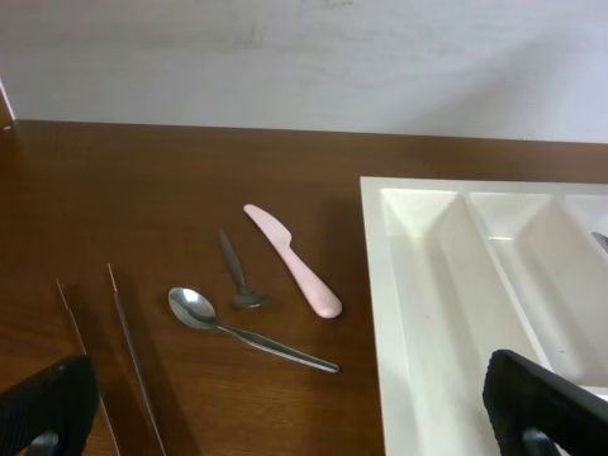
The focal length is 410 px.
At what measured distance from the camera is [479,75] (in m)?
0.543

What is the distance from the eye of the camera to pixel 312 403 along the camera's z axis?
26.2 centimetres

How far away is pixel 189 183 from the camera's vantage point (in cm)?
48.9

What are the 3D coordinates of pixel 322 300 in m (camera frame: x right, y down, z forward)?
(0.015, 0.059, 0.334)

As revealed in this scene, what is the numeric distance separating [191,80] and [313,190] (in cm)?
27.3

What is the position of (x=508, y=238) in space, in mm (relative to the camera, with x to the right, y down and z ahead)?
(196, 10, 398)

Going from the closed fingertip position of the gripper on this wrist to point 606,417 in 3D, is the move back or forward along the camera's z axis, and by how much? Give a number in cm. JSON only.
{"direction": "back", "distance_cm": 3.1}

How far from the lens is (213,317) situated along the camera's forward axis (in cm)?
31.9

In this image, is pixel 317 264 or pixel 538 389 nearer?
pixel 538 389

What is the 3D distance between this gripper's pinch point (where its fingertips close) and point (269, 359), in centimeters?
20.4

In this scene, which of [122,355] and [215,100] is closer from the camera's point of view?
[122,355]

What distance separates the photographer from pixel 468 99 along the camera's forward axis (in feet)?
1.843

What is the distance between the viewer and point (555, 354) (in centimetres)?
29.7

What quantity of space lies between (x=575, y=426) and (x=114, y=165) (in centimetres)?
55.5

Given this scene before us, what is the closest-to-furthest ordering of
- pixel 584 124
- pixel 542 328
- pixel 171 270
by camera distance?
pixel 542 328
pixel 171 270
pixel 584 124

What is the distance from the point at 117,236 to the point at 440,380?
12.62 inches

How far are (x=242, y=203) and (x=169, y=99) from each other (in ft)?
0.884

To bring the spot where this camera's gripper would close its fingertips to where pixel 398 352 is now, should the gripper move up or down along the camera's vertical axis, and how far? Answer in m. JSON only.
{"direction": "down", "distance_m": 0.037}

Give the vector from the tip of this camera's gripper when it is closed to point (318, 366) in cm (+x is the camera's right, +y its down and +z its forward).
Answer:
(1.3, 6.2, 19.0)

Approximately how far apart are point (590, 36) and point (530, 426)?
588mm

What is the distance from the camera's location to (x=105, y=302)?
33.3 cm

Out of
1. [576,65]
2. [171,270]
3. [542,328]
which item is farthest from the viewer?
[576,65]

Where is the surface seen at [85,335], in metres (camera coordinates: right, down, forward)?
(-0.165, 0.081, 0.305)

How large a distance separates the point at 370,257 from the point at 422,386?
0.309ft

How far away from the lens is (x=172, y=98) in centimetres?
61.3

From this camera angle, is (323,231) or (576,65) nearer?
(323,231)

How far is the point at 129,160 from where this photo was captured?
0.540 metres
